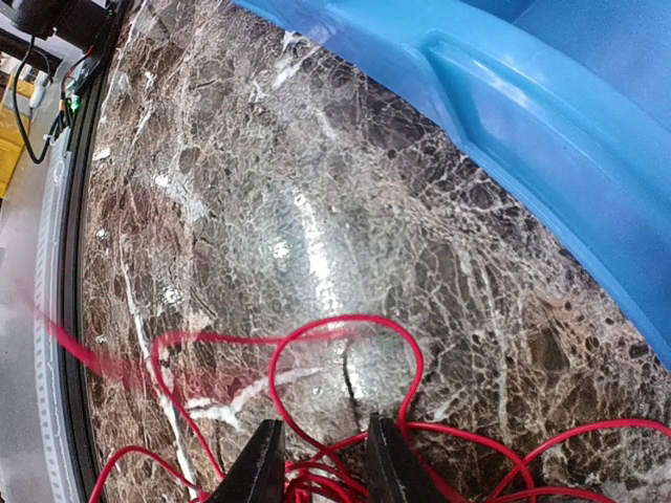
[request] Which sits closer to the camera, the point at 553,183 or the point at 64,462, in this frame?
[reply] point at 553,183
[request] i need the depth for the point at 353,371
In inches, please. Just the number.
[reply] 4
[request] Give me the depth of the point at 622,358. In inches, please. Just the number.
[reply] 3
